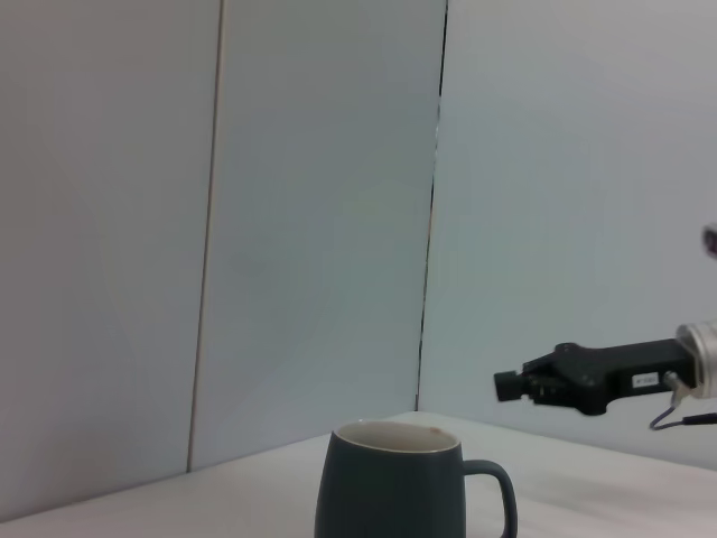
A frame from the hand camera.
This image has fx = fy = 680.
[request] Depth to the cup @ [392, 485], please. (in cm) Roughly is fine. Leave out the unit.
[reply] 36
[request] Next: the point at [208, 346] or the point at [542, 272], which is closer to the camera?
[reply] point at [208, 346]
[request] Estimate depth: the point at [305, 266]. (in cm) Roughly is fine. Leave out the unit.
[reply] 72
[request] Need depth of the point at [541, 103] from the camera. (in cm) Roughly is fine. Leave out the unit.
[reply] 85
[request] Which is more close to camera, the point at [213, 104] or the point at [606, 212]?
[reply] point at [213, 104]
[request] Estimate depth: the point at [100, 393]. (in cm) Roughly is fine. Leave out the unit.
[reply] 53
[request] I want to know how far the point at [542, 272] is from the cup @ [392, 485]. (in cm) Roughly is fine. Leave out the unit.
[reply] 54
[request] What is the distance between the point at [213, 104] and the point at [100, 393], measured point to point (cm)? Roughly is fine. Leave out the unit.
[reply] 26
